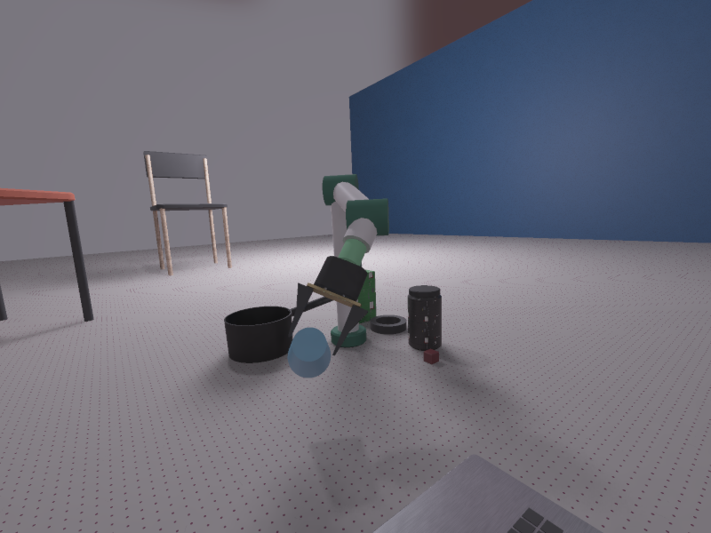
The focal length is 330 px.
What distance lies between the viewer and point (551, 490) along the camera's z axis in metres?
0.403

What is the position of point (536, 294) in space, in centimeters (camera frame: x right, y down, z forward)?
(72.2, 11.2, 131.2)

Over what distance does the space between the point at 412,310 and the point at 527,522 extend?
1.630ft

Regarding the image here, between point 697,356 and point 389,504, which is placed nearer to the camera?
point 389,504

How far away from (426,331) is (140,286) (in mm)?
1697

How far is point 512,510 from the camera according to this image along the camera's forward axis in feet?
1.199

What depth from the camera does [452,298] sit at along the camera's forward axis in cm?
131.1

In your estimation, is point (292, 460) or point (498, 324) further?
point (498, 324)

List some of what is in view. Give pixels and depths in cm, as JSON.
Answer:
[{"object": "pot", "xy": [262, 336], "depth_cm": 78.7}, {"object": "jar", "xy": [425, 317], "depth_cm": 80.2}, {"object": "cup", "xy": [309, 353], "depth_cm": 49.2}]

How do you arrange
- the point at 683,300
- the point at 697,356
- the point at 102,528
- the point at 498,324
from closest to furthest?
the point at 102,528
the point at 697,356
the point at 498,324
the point at 683,300

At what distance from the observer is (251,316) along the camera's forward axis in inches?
36.73

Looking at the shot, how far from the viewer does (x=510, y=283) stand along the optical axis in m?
1.516

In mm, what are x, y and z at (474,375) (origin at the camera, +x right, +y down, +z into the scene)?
(250, 229, 691)

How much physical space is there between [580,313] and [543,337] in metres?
0.293

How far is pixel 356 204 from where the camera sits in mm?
643

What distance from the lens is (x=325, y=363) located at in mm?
540

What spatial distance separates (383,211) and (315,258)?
7.075 feet

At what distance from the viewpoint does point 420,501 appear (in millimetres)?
381
